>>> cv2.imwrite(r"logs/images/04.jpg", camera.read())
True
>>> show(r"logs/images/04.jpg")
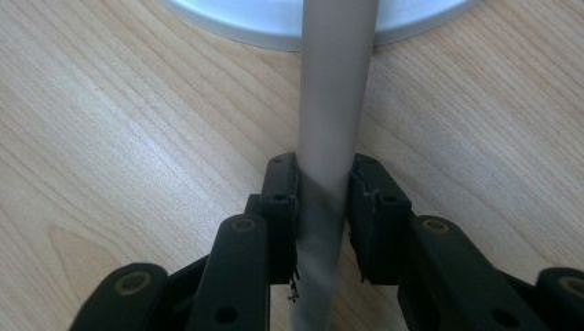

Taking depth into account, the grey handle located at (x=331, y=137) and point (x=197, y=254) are 74 mm apart.
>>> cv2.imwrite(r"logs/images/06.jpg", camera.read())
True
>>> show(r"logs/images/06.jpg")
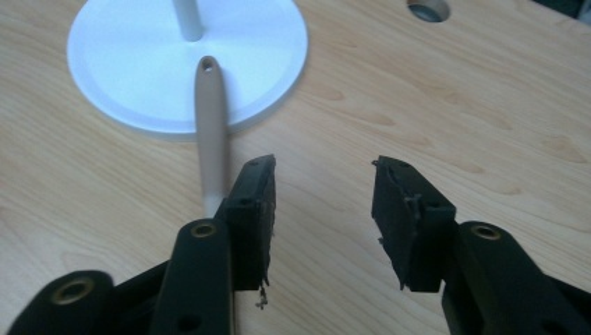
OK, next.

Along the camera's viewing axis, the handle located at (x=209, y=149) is 216 mm out.
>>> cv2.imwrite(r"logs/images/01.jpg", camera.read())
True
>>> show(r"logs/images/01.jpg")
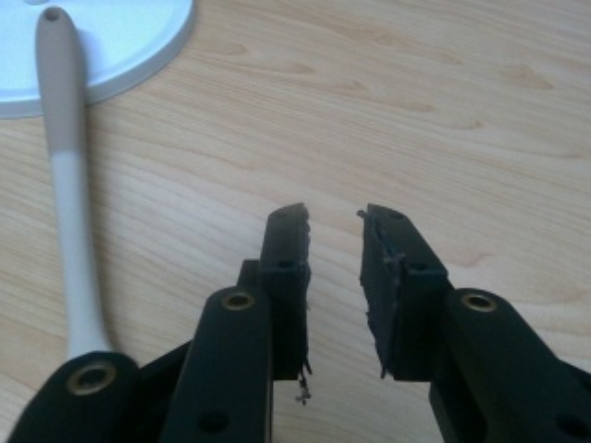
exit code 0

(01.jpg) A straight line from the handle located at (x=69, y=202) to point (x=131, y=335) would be 68 mm long.
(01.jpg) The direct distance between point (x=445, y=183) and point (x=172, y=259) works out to 159 mm.
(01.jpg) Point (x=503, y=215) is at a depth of 229 mm.
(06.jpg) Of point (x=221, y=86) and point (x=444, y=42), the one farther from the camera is point (x=444, y=42).
